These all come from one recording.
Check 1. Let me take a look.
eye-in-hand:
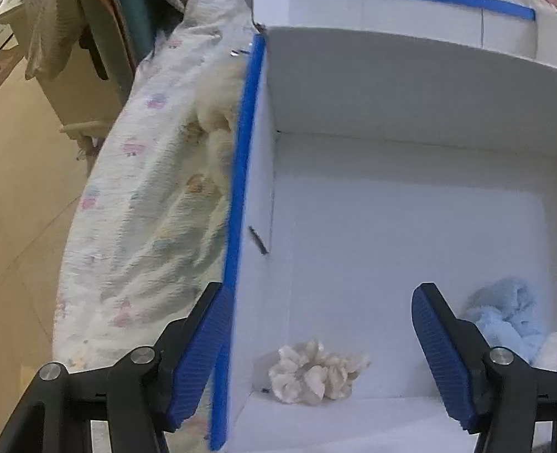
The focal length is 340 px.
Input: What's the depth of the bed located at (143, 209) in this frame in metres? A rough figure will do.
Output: Looks like 0.30m.
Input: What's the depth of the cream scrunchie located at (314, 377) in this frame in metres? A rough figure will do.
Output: 0.21m or so.
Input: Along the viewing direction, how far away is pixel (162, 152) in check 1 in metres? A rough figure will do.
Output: It's roughly 0.32m from the lens.
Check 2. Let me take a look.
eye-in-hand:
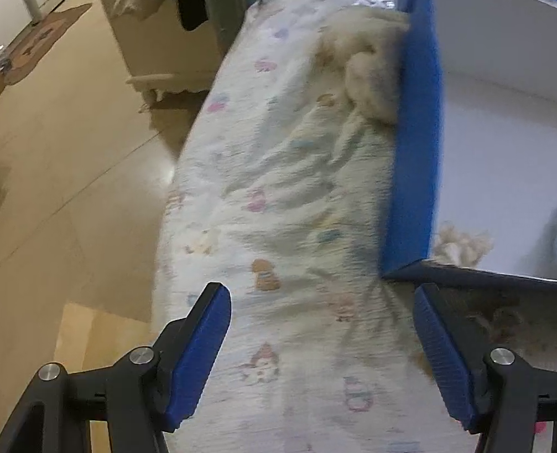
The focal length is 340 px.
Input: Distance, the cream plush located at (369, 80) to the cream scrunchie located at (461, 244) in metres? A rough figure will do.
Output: roughly 0.17m
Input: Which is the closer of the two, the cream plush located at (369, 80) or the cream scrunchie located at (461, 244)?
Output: The cream scrunchie is closer.
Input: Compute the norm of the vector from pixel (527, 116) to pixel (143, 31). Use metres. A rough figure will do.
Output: Estimated: 0.88m.
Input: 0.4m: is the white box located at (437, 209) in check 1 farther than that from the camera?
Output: No.
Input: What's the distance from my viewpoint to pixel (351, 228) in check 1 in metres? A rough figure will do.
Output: About 0.26m.
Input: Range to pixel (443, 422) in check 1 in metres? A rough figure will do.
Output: 0.16m from the camera.
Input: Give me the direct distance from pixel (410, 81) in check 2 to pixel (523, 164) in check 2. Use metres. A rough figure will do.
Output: ~0.14m
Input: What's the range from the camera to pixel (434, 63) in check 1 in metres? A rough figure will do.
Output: 0.18m from the camera.
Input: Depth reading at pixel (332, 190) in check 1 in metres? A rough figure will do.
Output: Its depth is about 0.27m.
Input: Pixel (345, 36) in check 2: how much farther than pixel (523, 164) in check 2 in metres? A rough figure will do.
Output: 0.05m farther.
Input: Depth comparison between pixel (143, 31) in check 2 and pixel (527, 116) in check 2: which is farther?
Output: Pixel (143, 31) in check 2, it's more distant.
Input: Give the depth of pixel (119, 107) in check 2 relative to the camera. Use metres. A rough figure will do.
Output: That's 1.09m.
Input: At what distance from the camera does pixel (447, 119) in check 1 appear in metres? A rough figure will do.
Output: Estimated at 0.24m.
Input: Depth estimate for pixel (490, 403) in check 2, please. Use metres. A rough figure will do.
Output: Depth: 0.06m.
